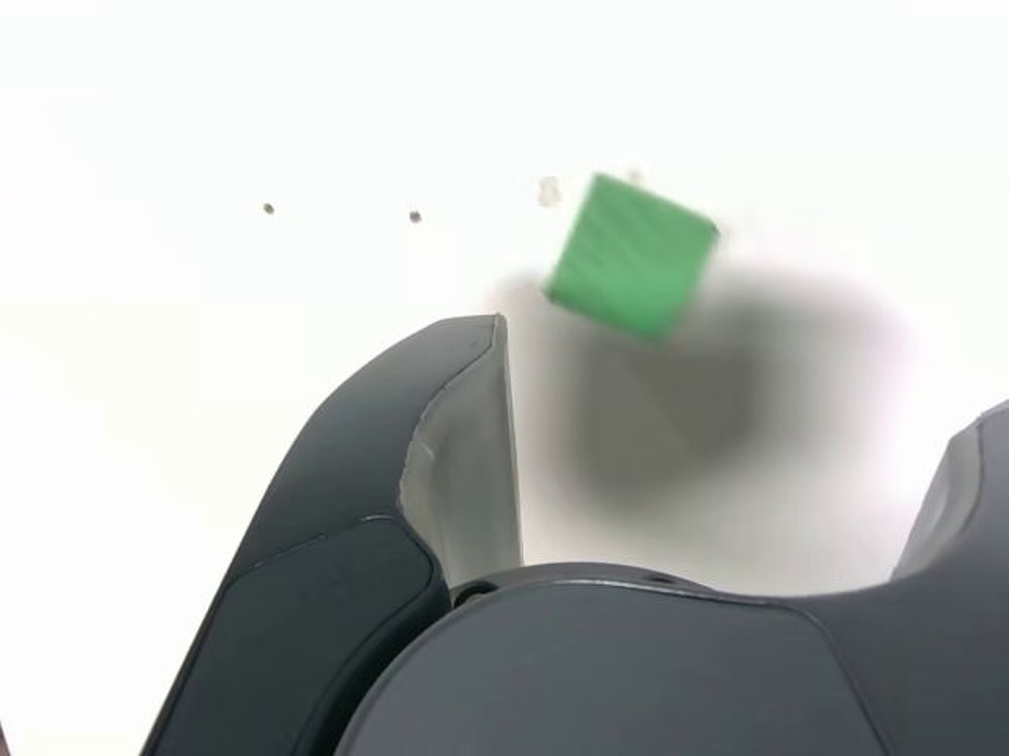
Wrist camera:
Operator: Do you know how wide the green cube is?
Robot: Approx. 4.1 cm.
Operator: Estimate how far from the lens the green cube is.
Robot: Approx. 18.4 cm.
